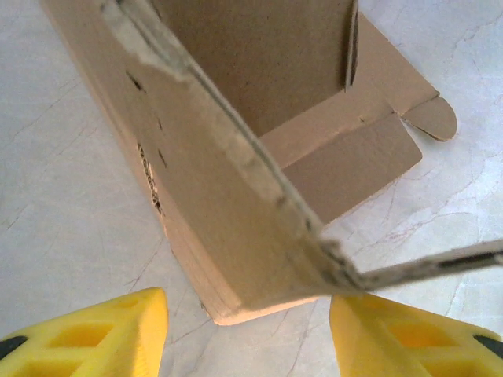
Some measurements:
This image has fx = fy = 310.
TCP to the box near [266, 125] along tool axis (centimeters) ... 16
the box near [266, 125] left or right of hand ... right
